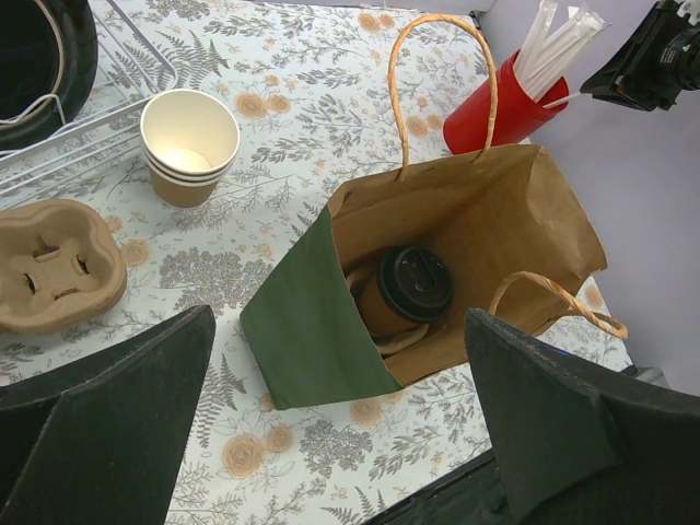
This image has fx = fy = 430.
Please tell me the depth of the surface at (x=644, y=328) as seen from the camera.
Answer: 71.9 cm.
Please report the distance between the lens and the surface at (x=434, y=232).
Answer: 46.2 cm.
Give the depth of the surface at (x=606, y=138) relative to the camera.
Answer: 71.0 cm.
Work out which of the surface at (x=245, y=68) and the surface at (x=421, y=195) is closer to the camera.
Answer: The surface at (x=421, y=195).
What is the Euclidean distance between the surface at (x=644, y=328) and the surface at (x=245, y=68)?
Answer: 75.9 cm.
